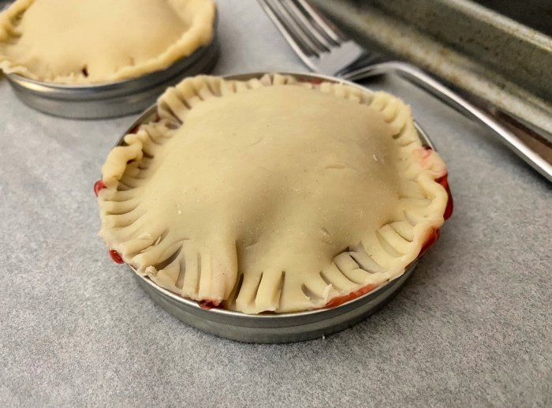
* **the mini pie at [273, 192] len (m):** 0.091
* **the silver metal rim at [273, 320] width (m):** 0.076
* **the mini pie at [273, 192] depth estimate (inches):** 7.9
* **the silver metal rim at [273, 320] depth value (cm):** 19.0
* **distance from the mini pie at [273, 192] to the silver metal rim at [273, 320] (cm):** 3.3
